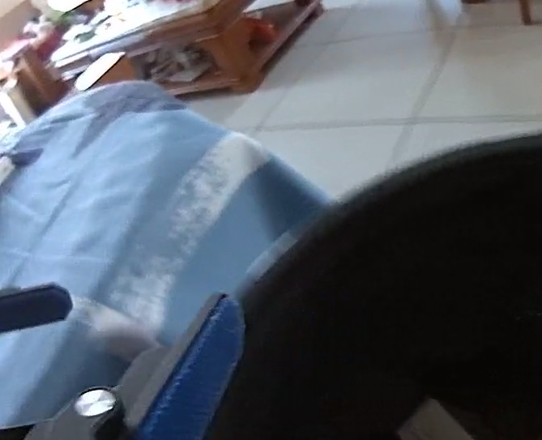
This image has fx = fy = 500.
camera range to the spot at 147,5: 2.3 m
the spot at 45,21 depth from viewpoint: 3.2 m
the spot at 117,267/the spot at 420,122 closer to camera: the spot at 117,267
the spot at 536,82 z-depth: 1.3 m
